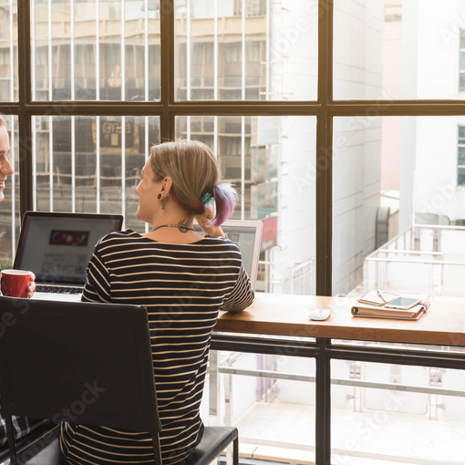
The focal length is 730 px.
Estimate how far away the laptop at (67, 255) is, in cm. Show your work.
Edges: (20, 230), (121, 229)
Real span across the line of sight ≈ 35.1 cm
Span in the image = sqrt((121 - 20)^2 + (230 - 229)^2) = 101 px
Depth = focal length * real span / span in the image = 730 * 35.1 / 101 = 253.7 cm
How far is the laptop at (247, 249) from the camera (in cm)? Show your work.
Edges: (259, 220), (254, 289)
Real span across the line of sight ≈ 23.2 cm
Span in the image = sqrt((259 - 254)^2 + (289 - 220)^2) = 69 px
Depth = focal length * real span / span in the image = 730 * 23.2 / 69 = 245.4 cm
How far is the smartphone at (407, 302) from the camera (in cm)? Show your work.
Edges: (384, 305), (426, 305)
Real span across the line of sight ≈ 12.7 cm
Span in the image = 426 - 384 = 42 px
Depth = focal length * real span / span in the image = 730 * 12.7 / 42 = 220.7 cm
